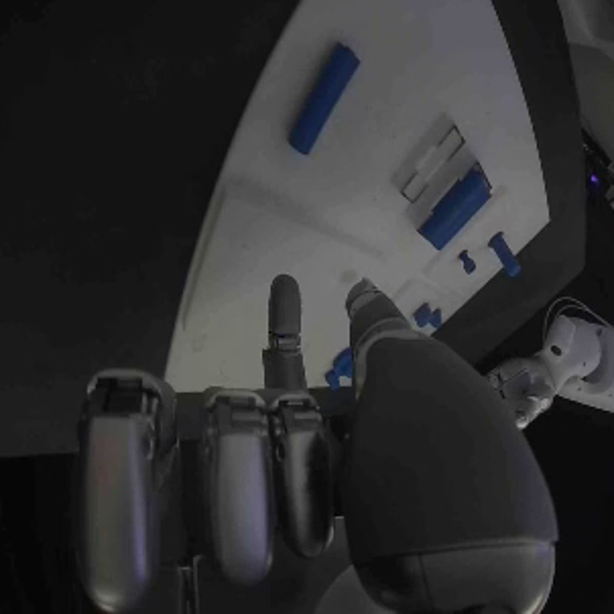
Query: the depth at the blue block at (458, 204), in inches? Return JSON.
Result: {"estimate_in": 7.4}
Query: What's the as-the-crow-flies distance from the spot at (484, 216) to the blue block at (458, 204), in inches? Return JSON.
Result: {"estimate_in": 3.2}
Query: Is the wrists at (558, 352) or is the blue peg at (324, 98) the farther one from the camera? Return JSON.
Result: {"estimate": "wrists"}
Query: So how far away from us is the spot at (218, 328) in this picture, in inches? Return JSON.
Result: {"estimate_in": 8.9}
